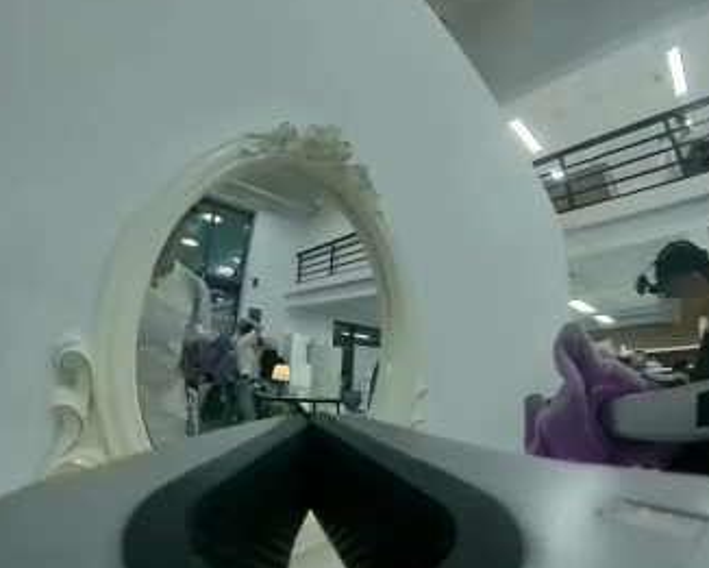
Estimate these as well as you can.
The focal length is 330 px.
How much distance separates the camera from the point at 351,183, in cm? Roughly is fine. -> 59 centimeters.
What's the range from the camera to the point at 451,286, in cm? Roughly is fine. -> 80 centimeters.
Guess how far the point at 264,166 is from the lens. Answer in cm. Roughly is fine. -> 49 centimeters.
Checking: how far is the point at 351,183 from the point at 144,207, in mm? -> 362 millimeters.
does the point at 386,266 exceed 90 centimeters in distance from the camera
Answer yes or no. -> No.
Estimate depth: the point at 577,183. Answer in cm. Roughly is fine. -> 367 centimeters.
